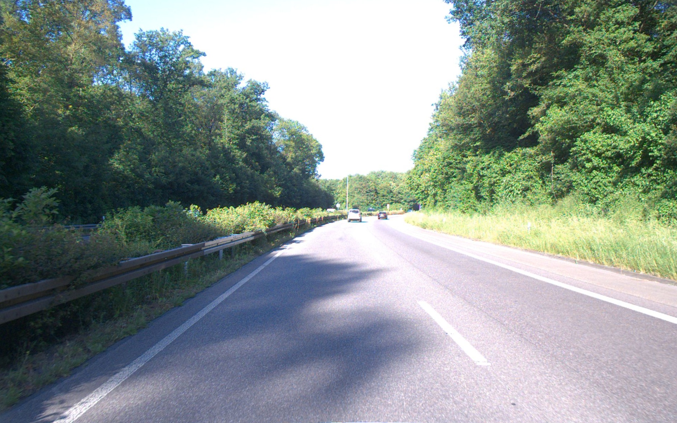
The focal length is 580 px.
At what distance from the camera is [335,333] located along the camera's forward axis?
726cm

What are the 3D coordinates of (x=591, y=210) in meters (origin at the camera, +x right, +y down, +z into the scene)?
(10.33, -0.03, 23.49)

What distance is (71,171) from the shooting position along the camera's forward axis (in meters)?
40.8

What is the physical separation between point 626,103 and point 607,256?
463 inches

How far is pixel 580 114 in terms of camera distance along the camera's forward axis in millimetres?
26359

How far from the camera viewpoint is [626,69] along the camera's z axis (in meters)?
26.3

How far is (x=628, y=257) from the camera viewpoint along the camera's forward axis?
53.7ft

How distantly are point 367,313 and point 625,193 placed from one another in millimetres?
19393

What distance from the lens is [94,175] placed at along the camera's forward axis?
155 feet

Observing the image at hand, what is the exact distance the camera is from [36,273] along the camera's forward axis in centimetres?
583

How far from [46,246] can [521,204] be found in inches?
1318

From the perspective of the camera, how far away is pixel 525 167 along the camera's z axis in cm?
3584

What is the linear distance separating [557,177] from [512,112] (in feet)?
25.4

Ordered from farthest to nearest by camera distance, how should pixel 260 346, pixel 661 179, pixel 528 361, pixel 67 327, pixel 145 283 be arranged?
pixel 661 179, pixel 145 283, pixel 67 327, pixel 260 346, pixel 528 361

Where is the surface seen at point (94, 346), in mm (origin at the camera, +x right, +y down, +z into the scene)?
(-2658, 1401, 6321)

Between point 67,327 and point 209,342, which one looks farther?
point 67,327

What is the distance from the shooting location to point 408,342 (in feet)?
22.5

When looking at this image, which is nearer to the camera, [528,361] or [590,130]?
[528,361]

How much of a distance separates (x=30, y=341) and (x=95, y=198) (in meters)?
45.6

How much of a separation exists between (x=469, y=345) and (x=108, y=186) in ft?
159

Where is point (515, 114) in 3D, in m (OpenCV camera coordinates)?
(12.17, -6.38, 39.47)

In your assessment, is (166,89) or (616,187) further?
(166,89)

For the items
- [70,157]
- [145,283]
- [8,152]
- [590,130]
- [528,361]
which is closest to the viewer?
[528,361]
